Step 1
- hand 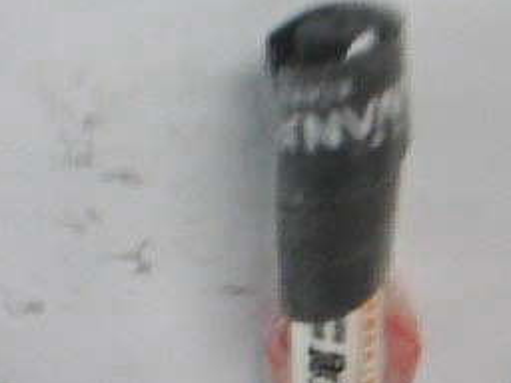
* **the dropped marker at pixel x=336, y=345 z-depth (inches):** 6
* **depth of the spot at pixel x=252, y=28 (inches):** 6
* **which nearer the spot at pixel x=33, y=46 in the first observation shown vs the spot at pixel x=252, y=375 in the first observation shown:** spot at pixel x=33, y=46 in the first observation shown
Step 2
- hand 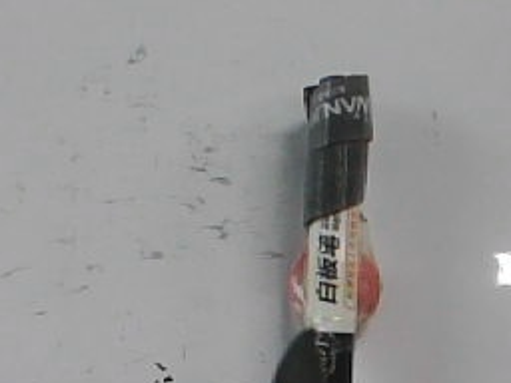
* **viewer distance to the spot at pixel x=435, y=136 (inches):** 13
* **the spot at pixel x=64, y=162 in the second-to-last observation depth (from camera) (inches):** 7
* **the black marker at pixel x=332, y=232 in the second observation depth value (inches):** 12
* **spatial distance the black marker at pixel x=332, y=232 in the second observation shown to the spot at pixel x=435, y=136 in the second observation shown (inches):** 2
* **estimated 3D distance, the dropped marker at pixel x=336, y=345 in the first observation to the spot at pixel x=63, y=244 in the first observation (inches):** 2
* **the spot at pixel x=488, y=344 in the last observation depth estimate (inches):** 13
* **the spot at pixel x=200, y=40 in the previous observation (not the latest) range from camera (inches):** 6
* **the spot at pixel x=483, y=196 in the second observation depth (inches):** 13
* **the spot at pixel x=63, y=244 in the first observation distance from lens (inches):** 7
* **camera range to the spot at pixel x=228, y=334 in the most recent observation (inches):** 13
